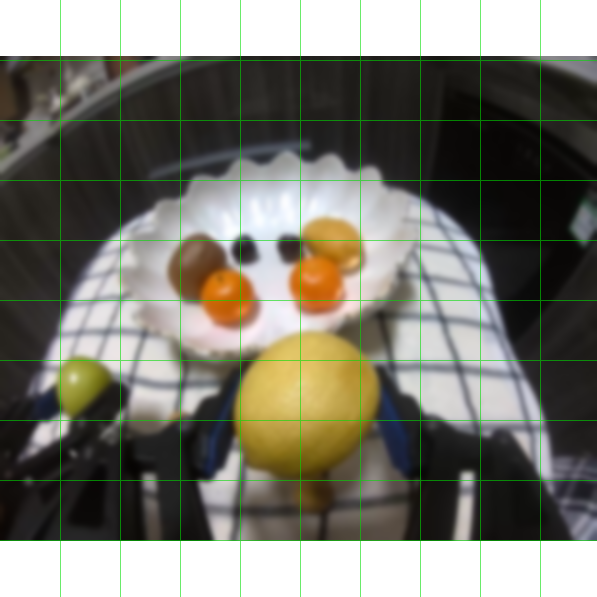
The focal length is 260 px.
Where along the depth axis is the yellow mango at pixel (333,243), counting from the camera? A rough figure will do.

24 cm

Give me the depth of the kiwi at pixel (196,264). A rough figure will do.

22 cm

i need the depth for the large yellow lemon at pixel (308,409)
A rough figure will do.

8 cm

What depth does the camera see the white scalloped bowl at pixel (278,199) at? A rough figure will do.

33 cm

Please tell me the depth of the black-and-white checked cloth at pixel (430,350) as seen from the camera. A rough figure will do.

20 cm

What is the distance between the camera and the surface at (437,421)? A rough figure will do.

7 cm

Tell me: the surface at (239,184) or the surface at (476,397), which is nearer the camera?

the surface at (476,397)

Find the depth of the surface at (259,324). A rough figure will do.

23 cm

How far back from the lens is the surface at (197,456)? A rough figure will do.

6 cm

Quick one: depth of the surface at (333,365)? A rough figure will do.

9 cm

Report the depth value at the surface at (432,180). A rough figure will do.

73 cm

